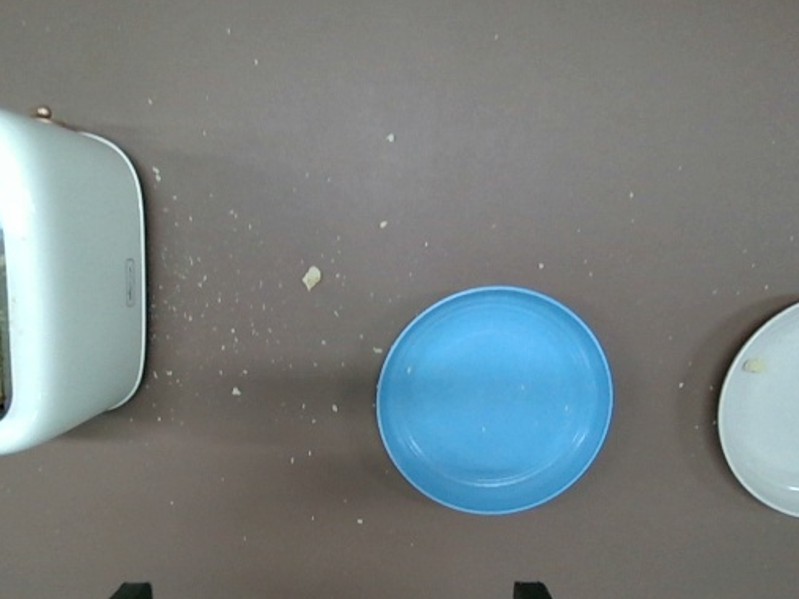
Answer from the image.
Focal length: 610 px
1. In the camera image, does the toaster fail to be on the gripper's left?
No.
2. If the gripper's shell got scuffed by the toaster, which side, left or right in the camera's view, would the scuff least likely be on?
Right.
